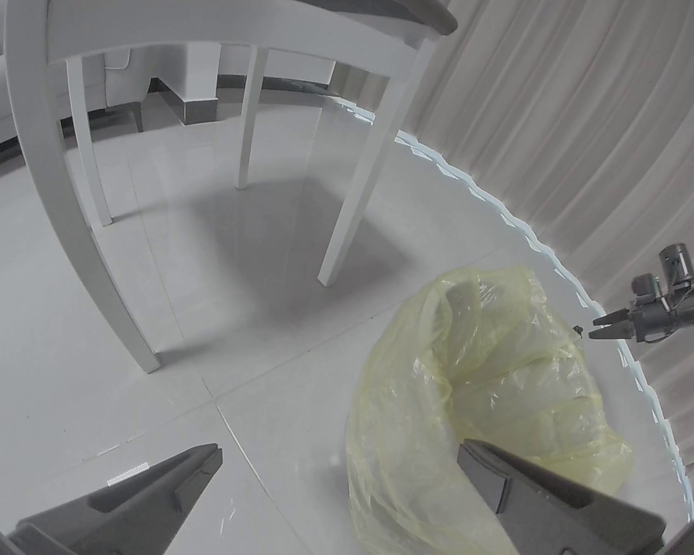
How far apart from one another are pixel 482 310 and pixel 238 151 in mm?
612

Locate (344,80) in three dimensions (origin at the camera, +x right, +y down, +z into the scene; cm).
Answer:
(-0.3, -149.9, 175.4)

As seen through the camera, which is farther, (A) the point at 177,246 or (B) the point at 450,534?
(A) the point at 177,246

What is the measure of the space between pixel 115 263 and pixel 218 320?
0.799 ft

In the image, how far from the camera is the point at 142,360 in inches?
10.41

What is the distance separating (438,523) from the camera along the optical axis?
0.352ft

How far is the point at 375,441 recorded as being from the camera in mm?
145

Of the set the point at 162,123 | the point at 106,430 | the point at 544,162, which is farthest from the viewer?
the point at 544,162

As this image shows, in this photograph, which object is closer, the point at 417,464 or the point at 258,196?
the point at 417,464

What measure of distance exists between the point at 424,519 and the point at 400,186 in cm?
101.3

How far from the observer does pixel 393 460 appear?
131 mm

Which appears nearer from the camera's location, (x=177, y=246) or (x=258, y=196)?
(x=177, y=246)

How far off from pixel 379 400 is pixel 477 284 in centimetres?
15.3

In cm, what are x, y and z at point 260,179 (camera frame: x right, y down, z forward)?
(-23.9, -28.3, 70.4)

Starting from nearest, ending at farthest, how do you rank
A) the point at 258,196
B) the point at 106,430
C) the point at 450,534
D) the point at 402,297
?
1. the point at 450,534
2. the point at 106,430
3. the point at 402,297
4. the point at 258,196

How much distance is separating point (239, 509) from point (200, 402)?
14.7 cm

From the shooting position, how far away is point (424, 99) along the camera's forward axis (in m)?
1.417

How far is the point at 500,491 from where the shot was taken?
5.4 cm

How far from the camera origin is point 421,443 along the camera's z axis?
125mm

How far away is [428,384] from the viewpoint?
139mm

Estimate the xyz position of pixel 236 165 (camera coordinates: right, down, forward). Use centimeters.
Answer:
(-26.6, -28.5, 59.8)

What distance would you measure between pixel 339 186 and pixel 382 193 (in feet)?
0.504

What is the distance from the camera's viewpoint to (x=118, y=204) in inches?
18.78
